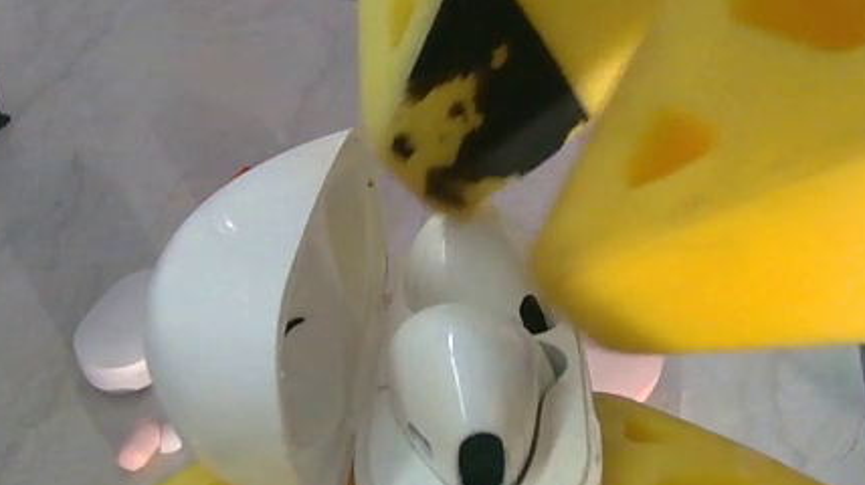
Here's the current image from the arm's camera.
**Question:** For a two-finger grasp, how wide is the white stemmed earbud located at (471, 376) (inches)?
**Answer:** I'd estimate 0.5 in.

**Question:** From this vantage point, how far off is the charging case located at (269, 285) (inches)?
**Answer:** The camera is 2.2 in from the charging case located at (269, 285).

**Question:** Please determine how far apart the white stemmed earbud located at (471, 376) and the charging case located at (269, 285) are. In inches, please.
**Answer:** About 0.7 in apart.

